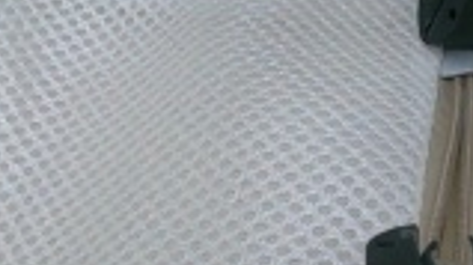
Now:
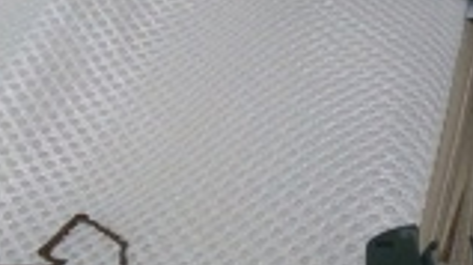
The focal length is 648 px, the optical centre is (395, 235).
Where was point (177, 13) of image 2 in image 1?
[89, 79]
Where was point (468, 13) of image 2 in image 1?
[443, 71]
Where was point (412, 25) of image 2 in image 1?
[373, 89]
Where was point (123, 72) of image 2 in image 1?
[21, 163]
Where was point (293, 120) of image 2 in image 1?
[228, 223]
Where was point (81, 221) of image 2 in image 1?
out of view
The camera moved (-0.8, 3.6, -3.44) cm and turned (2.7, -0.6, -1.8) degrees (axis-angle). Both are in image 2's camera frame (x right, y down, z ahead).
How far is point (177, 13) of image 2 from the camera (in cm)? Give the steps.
Same point in image 1: (89, 79)
Lens distortion: small
With the camera's turn undone = (89, 79) rotated by (-2.7, 0.6, 1.8) degrees = (105, 102)
Parallax in y = 102 − 13 = 89 px
Pixels from centre = 102 − 235 = -133 px
Depth = (focal length × move down − pixels from centre × move ahead) ÷ parallax = (648 × 3.6 − (-133) × (-3.44)) ÷ 89 = (2332.8 − 457.52) ÷ 89 = 1875.28 ÷ 89 = 21.1 cm
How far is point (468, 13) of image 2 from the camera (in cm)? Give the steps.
Same point in image 1: (443, 71)
Lens distortion: small
With the camera's turn undone = (443, 71) rotated by (-2.7, 0.6, 1.8) degrees = (454, 105)
Parallax in y = 105 − 13 = 92 px
Pixels from centre = 105 − 235 = -130 px
Depth = (focal length × move down − pixels from centre × move ahead) ÷ parallax = (648 × 3.6 − (-130) × (-3.44)) ÷ 92 = (2332.8 − 447.2) ÷ 92 = 1885.6 ÷ 92 = 20.5 cm
